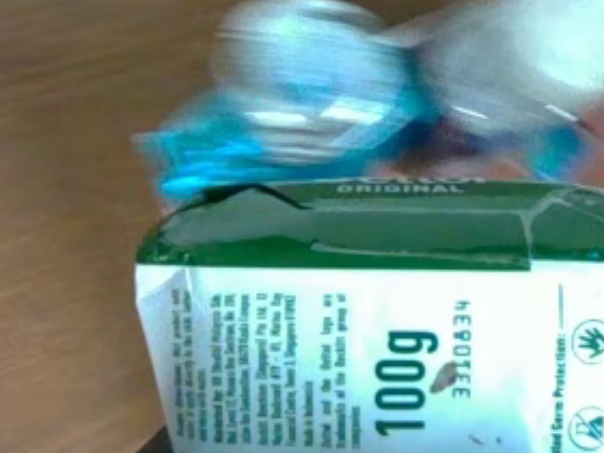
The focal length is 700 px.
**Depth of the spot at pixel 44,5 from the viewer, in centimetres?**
33.2

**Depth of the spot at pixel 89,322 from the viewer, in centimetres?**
31.4

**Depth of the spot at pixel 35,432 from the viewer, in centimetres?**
30.7

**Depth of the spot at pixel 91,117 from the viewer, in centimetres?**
32.6

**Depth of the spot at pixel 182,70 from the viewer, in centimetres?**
33.1

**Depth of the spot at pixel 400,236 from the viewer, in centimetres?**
7.0

